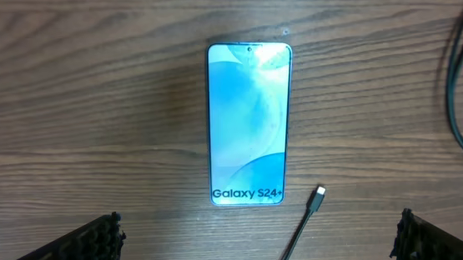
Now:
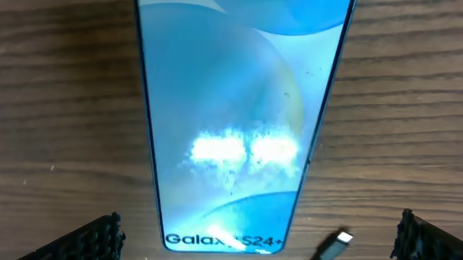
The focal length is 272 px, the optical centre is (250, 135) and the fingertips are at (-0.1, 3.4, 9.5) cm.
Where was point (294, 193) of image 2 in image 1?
[283, 154]
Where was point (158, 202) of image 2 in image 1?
[210, 164]
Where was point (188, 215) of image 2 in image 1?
[225, 174]
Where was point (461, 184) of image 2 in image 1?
[381, 148]
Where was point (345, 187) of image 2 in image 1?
[313, 153]
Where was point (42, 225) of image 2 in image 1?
[142, 190]
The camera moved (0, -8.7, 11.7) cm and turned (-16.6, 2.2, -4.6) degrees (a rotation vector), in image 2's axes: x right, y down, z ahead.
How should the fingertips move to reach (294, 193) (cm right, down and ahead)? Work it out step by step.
In image 1: (283, 154)
Lens distortion: small
Without the rotation = (283, 154) rotated by (16.6, -2.2, 4.6) degrees = (275, 77)
Disparity in y = 77 - 193 = -116 px
Pixels from centre = 77 - 135 = -58 px
Depth = (focal length · move down - pixels from centre · move ahead) / disparity = (272 · (-8.7) - (-58) · 11.7) / (-116) = (-2366.4 - (-678.6)) / (-116) = -1687.8 / (-116) = 14.5 cm
Right of the camera = (x - centre x) · depth / focal length = (294 - 250) · 14.5 / 272 = 2.3 cm
Down from the camera = (y - centre y) · depth / focal length = (193 - 135) · 14.5 / 272 = 3.1 cm
Offset = (right, down, depth) - fingertips = (2.3, 3.1, 14.5) - (-0.1, 3.4, 9.5) = (2.4, -0.3, 5.0) cm
Between the fingers? no
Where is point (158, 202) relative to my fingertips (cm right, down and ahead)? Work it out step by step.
In image 1: (210, 164)
Lens distortion: small
Without the rotation = (210, 164) rotated by (16.6, -2.2, 4.6) degrees = (200, 81)
Disparity in y = 81 - 202 = -121 px
Pixels from centre = 81 - 135 = -54 px
Depth = (focal length · move down - pixels from centre · move ahead) / disparity = (272 · (-8.7) - (-54) · 11.7) / (-121) = (-2366.4 - (-631.8)) / (-121) = -1734.6 / (-121) = 14.3 cm
Right of the camera = (x - centre x) · depth / focal length = (158 - 250) · 14.3 / 272 = -4.8 cm
Down from the camera = (y - centre y) · depth / focal length = (202 - 135) · 14.3 / 272 = 3.5 cm
Offset = (right, down, depth) - fingertips = (-4.8, 3.5, 14.3) - (-0.1, 3.4, 9.5) = (-4.7, 0.1, 4.8) cm
Between the fingers? no
